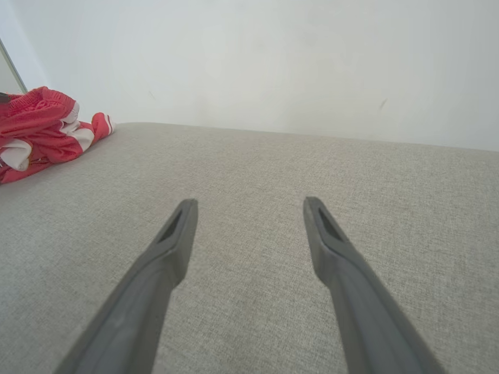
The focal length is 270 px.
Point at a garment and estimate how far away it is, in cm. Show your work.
Pixel: (2, 141)
Endpoints: (5, 103), (32, 174)
Size in pixels = √((32 - 5)² + (174 - 103)²) = 76 px
True size ≈ 10.2 cm
Depth = focal length · true size / size in pixels = 270 · 10.2 / 76 = 36.2 cm
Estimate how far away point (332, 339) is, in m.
0.138
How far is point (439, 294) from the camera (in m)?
0.148
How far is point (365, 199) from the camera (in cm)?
22.6
